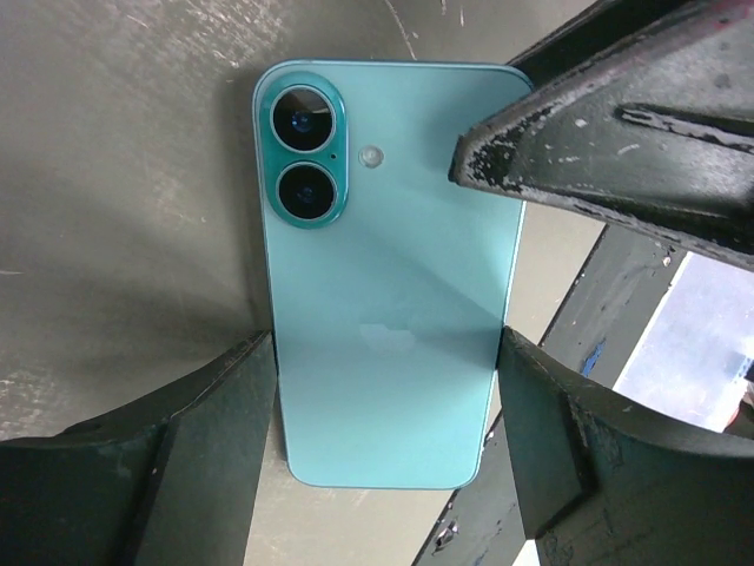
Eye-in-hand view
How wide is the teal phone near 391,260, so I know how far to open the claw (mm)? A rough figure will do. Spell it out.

Sixty-eight millimetres.

